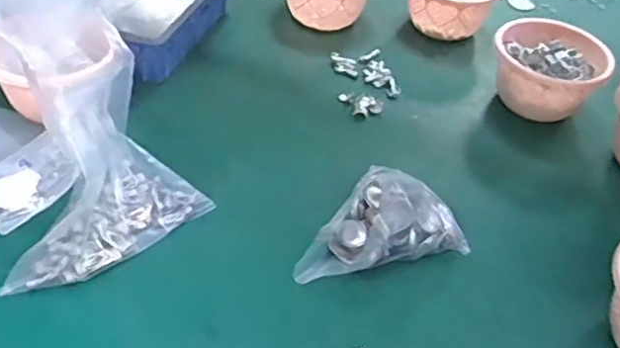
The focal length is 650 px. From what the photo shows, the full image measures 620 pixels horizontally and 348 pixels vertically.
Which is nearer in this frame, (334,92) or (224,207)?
(224,207)

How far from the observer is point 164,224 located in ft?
2.20

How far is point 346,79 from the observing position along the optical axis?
908 millimetres

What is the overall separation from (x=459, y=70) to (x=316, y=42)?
0.736 feet

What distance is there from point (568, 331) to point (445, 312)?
0.12 meters

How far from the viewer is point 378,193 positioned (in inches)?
26.68

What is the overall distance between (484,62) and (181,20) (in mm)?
466

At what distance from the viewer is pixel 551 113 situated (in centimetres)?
85.0

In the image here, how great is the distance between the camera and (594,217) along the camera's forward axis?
766 millimetres

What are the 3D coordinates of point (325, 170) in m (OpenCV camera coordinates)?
(0.019, -0.005, 0.775)

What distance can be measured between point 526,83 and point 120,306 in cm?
55.7

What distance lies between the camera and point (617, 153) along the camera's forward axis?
2.711 feet

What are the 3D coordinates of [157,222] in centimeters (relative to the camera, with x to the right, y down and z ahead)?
(-15.5, 4.9, 66.7)

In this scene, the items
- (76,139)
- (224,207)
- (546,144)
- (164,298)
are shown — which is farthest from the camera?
(546,144)

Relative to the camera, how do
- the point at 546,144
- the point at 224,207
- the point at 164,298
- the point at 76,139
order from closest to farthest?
the point at 76,139
the point at 164,298
the point at 224,207
the point at 546,144

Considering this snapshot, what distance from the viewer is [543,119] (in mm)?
860

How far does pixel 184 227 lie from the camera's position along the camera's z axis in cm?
67.7

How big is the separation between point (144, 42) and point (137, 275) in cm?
32.7

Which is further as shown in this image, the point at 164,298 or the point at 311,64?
the point at 311,64

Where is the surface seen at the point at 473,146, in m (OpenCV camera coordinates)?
(0.209, -0.035, 0.828)

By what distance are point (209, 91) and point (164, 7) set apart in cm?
15.2

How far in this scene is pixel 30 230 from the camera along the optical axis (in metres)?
0.64
